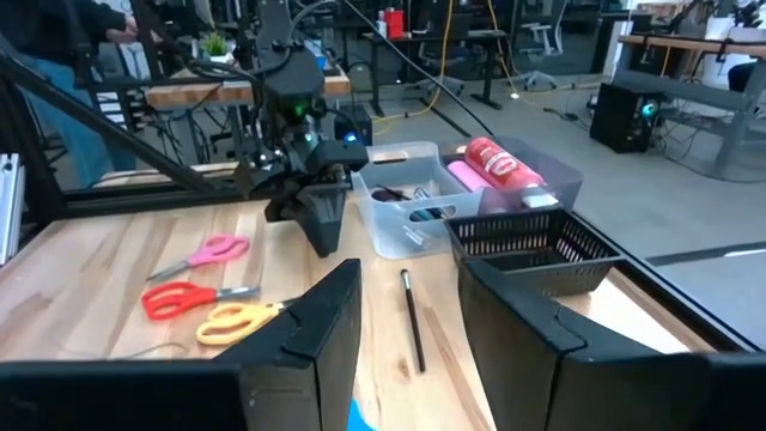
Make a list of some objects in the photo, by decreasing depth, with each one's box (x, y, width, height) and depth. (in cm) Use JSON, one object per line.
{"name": "office chair", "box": [516, 0, 53, 90], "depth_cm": 484.6}
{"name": "office chair", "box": [415, 13, 58, 84], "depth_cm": 456.8}
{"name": "black computer tower", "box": [590, 84, 73, 69], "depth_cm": 324.7}
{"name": "red bottle", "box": [464, 138, 82, 51], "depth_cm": 54.9}
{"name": "pink scissors", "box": [147, 235, 103, 46], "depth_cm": 50.2}
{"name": "clear plastic bin", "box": [482, 136, 102, 76], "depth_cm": 48.9}
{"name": "black plastic basket", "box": [446, 210, 175, 86], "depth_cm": 48.5}
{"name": "pink cylinder", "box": [448, 160, 59, 53], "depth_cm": 47.7}
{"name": "clear plastic bin", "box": [352, 141, 130, 119], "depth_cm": 45.8}
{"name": "red scissors", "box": [141, 281, 119, 40], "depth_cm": 41.5}
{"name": "yellow scissors", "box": [196, 298, 102, 48], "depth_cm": 37.8}

